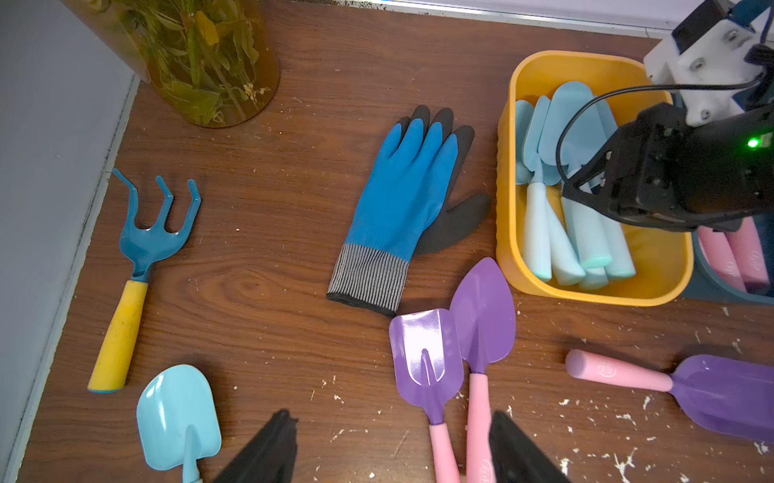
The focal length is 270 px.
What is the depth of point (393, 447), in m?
0.270
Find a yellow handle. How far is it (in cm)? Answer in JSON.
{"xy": [111, 368], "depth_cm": 26.6}
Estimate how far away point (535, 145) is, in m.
0.294
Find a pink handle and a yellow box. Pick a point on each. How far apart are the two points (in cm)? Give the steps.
Pink handle: at (587, 366), depth ≈ 25.8 cm
Yellow box: at (662, 250), depth ≈ 26.5 cm
Offset across the image ≈ 13.1 cm
Depth offset = 26.5 - 25.8 = 0.7 cm
Total distance = √(offset across the image² + depth offset²) = √(13.1² + 0.7²) = 13.1 cm
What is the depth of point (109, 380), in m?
0.264
